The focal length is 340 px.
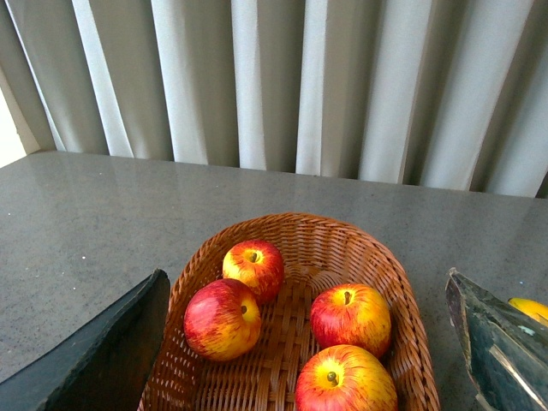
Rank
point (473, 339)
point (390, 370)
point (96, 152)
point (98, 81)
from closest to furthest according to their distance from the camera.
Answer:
point (473, 339) → point (390, 370) → point (98, 81) → point (96, 152)

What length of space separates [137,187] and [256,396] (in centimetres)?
49.6

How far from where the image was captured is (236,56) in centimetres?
60.9

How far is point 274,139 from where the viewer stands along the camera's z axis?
2.281ft

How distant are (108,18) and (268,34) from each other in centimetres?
28.9

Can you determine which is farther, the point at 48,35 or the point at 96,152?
the point at 96,152

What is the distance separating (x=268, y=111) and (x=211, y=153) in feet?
0.550

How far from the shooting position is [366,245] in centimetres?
39.9

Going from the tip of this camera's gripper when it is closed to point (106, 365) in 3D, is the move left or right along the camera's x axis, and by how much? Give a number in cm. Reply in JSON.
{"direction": "left", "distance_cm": 4.3}

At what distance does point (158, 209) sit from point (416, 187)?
0.494 metres

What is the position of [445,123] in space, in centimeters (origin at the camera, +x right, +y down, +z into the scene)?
(31.3, -15.5, 61.6)

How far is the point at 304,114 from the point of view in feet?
2.108

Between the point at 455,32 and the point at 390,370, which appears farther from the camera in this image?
the point at 455,32

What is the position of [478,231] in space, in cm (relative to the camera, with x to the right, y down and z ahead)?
(33.0, 3.6, 54.7)

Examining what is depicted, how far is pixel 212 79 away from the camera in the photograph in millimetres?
662

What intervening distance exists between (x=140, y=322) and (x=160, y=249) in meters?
0.447

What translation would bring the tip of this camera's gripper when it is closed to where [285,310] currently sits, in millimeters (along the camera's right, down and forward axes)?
(5, 92, 280)

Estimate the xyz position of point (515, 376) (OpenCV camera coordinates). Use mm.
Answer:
(52, 36, 73)

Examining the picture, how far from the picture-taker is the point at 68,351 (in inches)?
2.60

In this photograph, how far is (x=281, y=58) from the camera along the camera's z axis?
610mm

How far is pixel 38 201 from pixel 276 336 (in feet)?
1.754

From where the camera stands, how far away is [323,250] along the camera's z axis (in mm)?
447

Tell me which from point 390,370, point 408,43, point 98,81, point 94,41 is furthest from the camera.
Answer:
point 98,81

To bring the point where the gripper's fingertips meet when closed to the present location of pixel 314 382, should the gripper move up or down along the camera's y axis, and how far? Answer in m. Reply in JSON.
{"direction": "down", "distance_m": 0.108}

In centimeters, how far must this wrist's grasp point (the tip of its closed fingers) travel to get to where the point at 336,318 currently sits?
22.2

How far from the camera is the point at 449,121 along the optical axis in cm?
60.9

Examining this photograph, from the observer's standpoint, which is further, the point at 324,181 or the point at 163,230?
the point at 324,181
